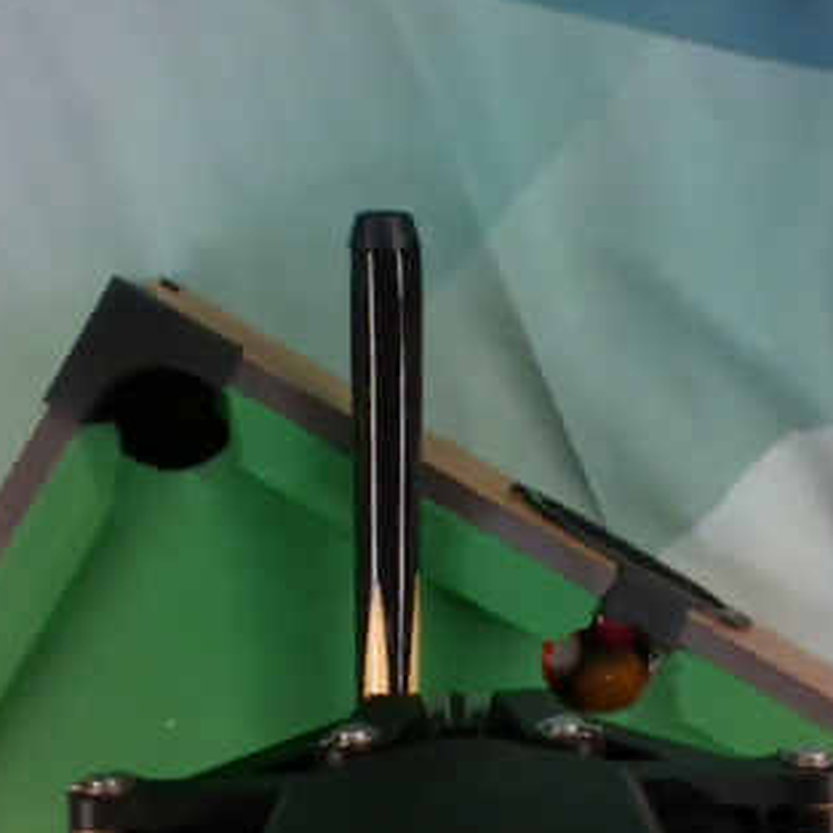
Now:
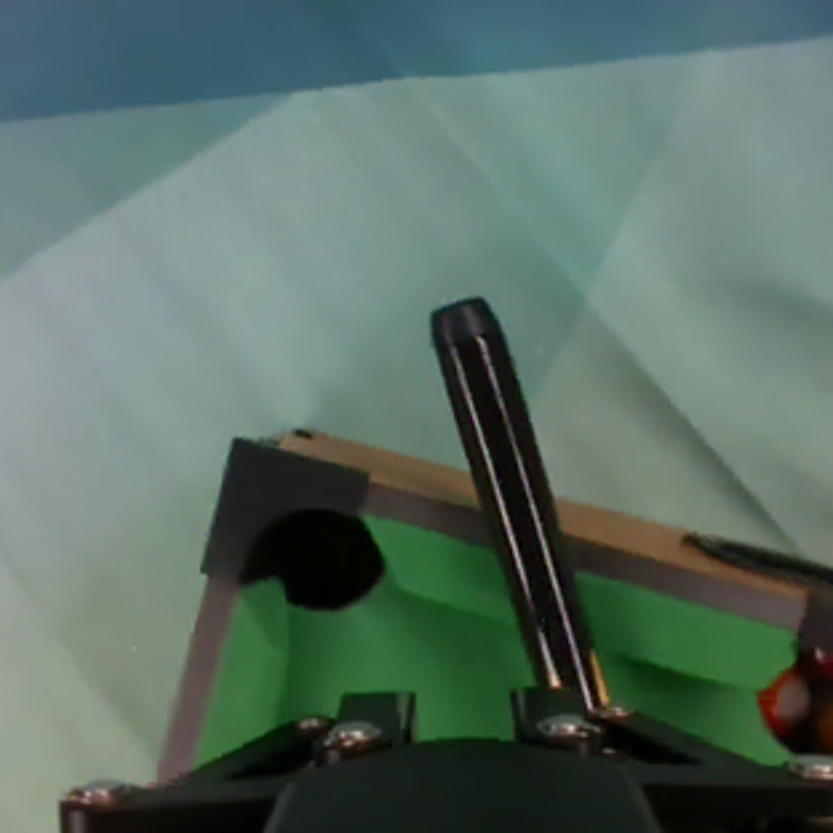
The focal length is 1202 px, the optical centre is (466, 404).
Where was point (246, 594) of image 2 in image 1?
[84, 434]
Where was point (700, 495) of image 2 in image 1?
[533, 449]
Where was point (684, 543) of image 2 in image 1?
[516, 493]
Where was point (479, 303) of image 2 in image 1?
[405, 217]
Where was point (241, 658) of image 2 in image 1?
[64, 496]
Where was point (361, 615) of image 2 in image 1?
[194, 482]
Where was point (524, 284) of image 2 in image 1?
[429, 203]
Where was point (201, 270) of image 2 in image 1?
[103, 86]
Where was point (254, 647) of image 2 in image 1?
[80, 489]
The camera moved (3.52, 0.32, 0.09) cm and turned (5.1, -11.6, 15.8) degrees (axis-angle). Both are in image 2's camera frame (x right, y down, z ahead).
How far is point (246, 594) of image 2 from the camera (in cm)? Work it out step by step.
Match in image 1: (84, 434)
Lens distortion: small
Without the rotation = (84, 434) rotated by (-5.1, 11.6, -15.8) degrees = (370, 604)
Disparity in x = 370 - 246 = 124 px
Pixels from centre = 370 - 466 = -96 px
Depth = (focal length · move right - pixels from centre · move ahead) / disparity = (1202 · 3.52 - (-96) · 0.09) / 124 = (4231.04 - (-8.64)) / 124 = 4239.68 / 124 = 34.2 cm
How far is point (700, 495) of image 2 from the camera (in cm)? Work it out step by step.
Match in image 1: (533, 449)
Lens distortion: small
Without the rotation = (533, 449) rotated by (-5.1, 11.6, -15.8) degrees = (807, 504)
Disparity in x = 807 - 700 = 107 px
Pixels from centre = 807 - 466 = 341 px
Depth = (focal length · move right - pixels from centre · move ahead) / disparity = (1202 · 3.52 - 341 · 0.09) / 107 = (4231.04 - 30.69) / 107 = 4200.35 / 107 = 39.3 cm
